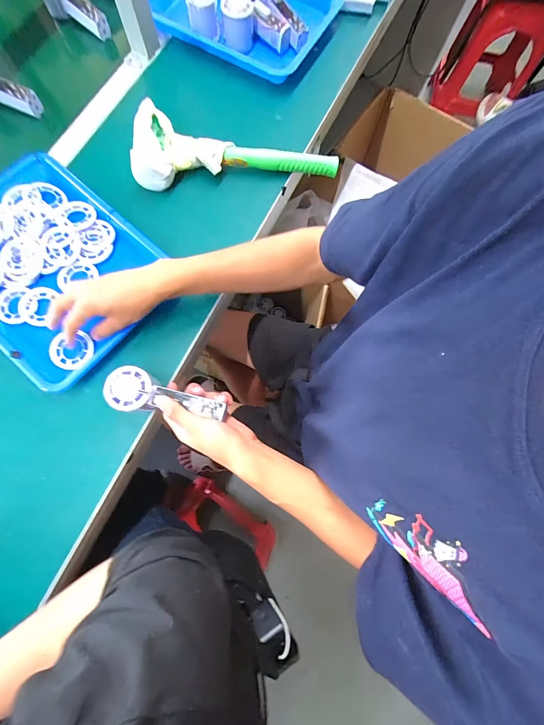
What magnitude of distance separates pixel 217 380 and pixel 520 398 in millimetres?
1011

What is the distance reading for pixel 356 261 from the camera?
1.097 ft

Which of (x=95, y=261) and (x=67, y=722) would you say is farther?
(x=95, y=261)

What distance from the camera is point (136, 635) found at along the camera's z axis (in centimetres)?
22.7

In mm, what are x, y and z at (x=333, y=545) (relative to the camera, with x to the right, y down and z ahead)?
(73, 216, 361)

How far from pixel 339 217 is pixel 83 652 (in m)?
0.460

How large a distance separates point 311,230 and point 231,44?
0.475m

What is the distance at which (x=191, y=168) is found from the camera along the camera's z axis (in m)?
0.499

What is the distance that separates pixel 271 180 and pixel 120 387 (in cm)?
42.2

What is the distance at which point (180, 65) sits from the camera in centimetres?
61.9

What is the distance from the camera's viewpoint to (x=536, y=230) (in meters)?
0.179

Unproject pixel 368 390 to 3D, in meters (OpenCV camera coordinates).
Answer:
(0.095, 0.028, 0.298)

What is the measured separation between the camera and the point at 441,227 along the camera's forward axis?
0.234 metres

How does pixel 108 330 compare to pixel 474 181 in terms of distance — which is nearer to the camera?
pixel 474 181

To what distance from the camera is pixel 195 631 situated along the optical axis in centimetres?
24.9

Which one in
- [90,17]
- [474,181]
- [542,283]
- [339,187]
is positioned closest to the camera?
[542,283]

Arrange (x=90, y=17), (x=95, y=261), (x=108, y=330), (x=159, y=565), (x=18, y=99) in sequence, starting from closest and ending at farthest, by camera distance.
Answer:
(x=159, y=565), (x=108, y=330), (x=95, y=261), (x=18, y=99), (x=90, y=17)

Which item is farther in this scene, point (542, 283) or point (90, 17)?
point (90, 17)

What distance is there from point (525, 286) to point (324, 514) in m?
0.300

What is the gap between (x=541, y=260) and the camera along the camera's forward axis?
17.5cm

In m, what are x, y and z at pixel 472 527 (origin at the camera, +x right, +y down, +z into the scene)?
(0.125, 0.103, 0.190)

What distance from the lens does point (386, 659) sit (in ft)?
0.930

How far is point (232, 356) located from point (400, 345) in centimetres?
53.0
